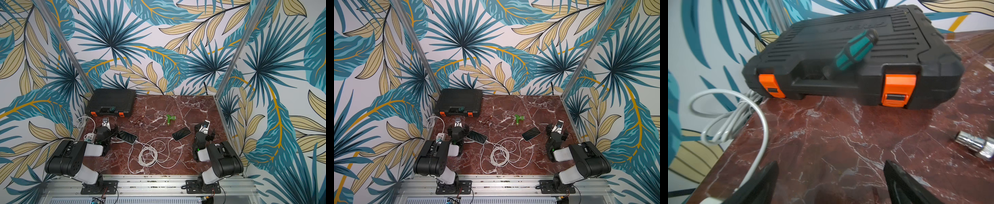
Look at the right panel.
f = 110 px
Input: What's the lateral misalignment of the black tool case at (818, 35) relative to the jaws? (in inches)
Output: Left 1.2in.
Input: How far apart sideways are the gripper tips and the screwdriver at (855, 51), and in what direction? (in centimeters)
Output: Right 3.3cm.
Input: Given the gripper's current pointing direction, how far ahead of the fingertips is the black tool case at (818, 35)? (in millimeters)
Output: Approximately 242mm.
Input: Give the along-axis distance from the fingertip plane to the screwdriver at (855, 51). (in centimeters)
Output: Approximately 10.0cm.
